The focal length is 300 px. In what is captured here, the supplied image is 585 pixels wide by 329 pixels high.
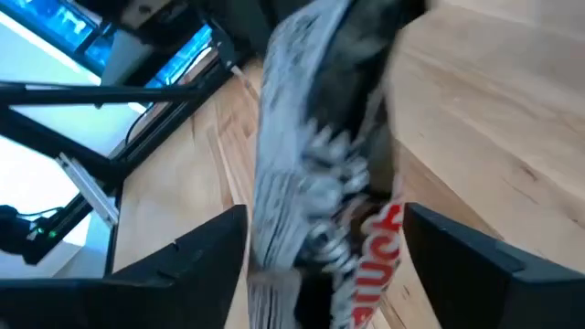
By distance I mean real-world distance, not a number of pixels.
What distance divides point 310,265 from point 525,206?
6.69 inches

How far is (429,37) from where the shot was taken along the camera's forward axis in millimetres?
294

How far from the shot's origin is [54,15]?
2.613 metres

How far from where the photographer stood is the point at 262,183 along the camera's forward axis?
82 mm

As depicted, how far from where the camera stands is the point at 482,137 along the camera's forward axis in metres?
0.215

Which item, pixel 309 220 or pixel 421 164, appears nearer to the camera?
pixel 309 220

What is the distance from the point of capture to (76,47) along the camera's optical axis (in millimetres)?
2746

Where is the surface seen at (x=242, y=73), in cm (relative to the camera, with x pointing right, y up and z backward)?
(-9.3, 15.6, -50.1)

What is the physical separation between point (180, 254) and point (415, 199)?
0.192 metres

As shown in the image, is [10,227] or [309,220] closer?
[309,220]

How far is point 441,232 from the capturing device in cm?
8.1

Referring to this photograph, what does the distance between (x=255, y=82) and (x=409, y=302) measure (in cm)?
37.1

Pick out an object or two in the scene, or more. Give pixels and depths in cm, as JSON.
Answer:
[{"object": "packet", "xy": [306, 174], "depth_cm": 7.4}]

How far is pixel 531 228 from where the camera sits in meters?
0.171

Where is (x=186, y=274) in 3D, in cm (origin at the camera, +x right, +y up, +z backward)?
(-2.3, -2.3, -6.1)

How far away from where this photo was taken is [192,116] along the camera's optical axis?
536 mm

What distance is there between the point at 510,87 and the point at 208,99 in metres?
0.450

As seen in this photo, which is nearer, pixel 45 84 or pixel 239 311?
pixel 239 311
